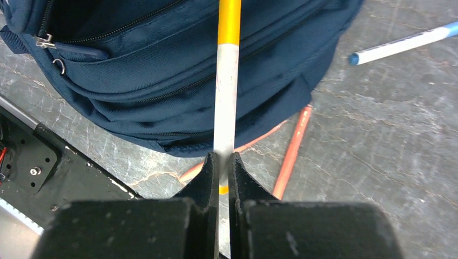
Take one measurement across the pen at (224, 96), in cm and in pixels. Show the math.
Actual span ≈ 1.3 cm
Edge pixels: (215, 96), (236, 97)
Apparent span = √((236 - 215)² + (97 - 96)²) = 21 px
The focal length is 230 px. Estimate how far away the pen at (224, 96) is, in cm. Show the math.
Depth = focal length × actual span / apparent span = 230 × 1.3 / 21 = 14.2 cm
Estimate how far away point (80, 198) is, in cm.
30.1
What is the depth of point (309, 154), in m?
0.267
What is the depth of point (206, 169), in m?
0.110
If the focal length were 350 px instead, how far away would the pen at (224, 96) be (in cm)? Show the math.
Depth = focal length × actual span / apparent span = 350 × 1.3 / 21 = 21.7 cm
